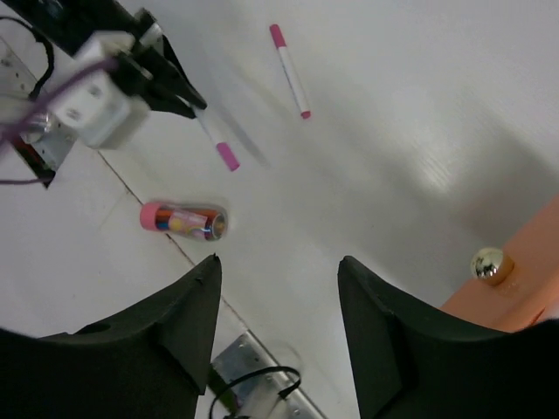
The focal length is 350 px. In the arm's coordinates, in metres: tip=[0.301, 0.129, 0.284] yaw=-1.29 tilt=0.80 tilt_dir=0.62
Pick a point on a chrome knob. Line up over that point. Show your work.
Chrome knob: at (492, 265)
Spot straight below the gripper: (358, 205)
Gap right in the image ≈ 0.103 m
Gap up in the image ≈ -0.016 m
Image right, in the arm's axes = (cos(yaw), sin(yaw)) = (cos(-1.29), sin(-1.29)) = (0.277, -0.961)
Image up, in the arm's axes = (-sin(yaw), cos(yaw)) = (0.961, 0.277)
Move = gap right * image right + gap up * image up = 0.103 * (0.277, -0.961) + (-0.016) * (0.961, 0.277) = (0.013, -0.103) m
New position = tip + move = (0.301, 0.129) + (0.013, -0.103) = (0.314, 0.026) m
Length of the move = sqrt(0.013^2 + (-0.103)^2) = 0.104 m
Lined up already (within 0.02 m)? 0.104 >= 0.02, so no
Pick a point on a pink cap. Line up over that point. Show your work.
Pink cap: at (150, 209)
Spot straight below the gripper: (358, 205)
Gap right in the image ≈ -0.288 m
Gap up in the image ≈ -0.010 m
Image right, in the arm's axes = (cos(yaw), sin(yaw)) = (cos(-1.29), sin(-1.29)) = (0.277, -0.961)
Image up, in the arm's axes = (-sin(yaw), cos(yaw)) = (0.961, 0.277)
Move = gap right * image right + gap up * image up = -0.288 * (0.277, -0.961) + (-0.010) * (0.961, 0.277) = (-0.089, 0.274) m
New position = tip + move = (0.301, 0.129) + (-0.089, 0.274) = (0.212, 0.403) m
Length of the move = sqrt((-0.089)^2 + 0.274^2) = 0.288 m
Lined up already (within 0.02 m)? 0.288 >= 0.02, so no
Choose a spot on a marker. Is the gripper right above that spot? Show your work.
Marker: at (278, 38)
Spot straight below the gripper: (358, 205)
Gap right in the image ≈ -0.101 m
Gap up in the image ≈ 0.208 m
Image right, in the arm's axes = (cos(yaw), sin(yaw)) = (cos(-1.29), sin(-1.29)) = (0.277, -0.961)
Image up, in the arm's axes = (-sin(yaw), cos(yaw)) = (0.961, 0.277)
Move = gap right * image right + gap up * image up = -0.101 * (0.277, -0.961) + 0.208 * (0.961, 0.277) = (0.172, 0.155) m
New position = tip + move = (0.301, 0.129) + (0.172, 0.155) = (0.473, 0.284) m
Length of the move = sqrt(0.172^2 + 0.155^2) = 0.232 m
Lined up (within 0.02 m)? 0.232 >= 0.02, so no
